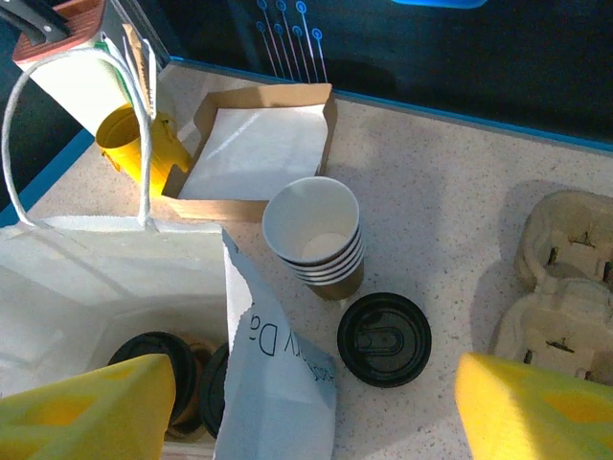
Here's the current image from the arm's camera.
1. the loose black lid how wide
A. 0.378 m
B. 0.043 m
C. 0.184 m
D. 0.089 m
D
2. I'd like to know the distance between the loose black lid at pixel (384, 339) and the pulp carrier at pixel (561, 288).
A. 0.162 m
B. 0.279 m
A
